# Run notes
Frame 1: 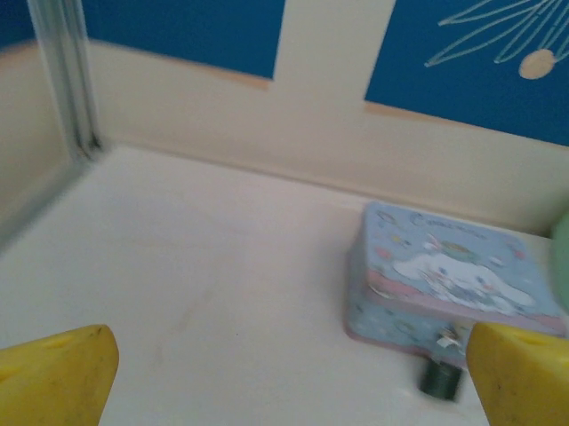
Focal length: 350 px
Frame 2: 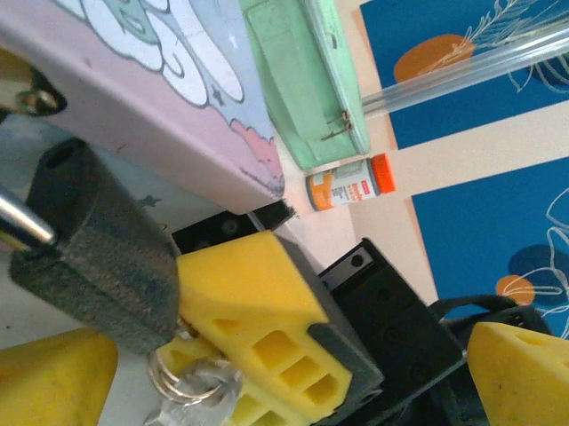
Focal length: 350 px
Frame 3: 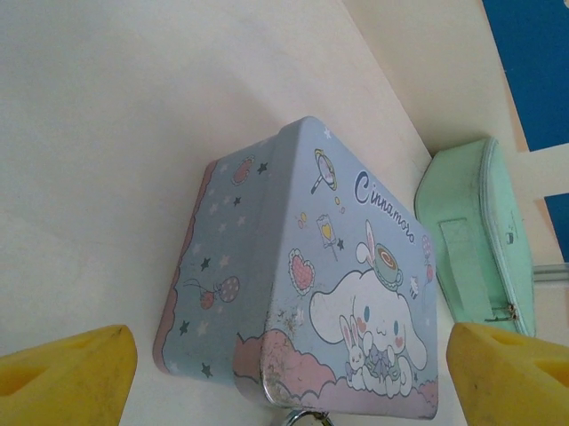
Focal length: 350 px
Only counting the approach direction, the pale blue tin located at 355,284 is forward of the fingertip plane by 7.1 centimeters.
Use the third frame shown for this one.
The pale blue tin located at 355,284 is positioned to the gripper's right.
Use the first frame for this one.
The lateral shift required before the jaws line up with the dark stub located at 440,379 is 12.8 centimeters right.
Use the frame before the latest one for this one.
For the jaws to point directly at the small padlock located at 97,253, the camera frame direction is up.
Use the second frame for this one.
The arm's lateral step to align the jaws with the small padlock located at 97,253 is 2.9 centimeters left.
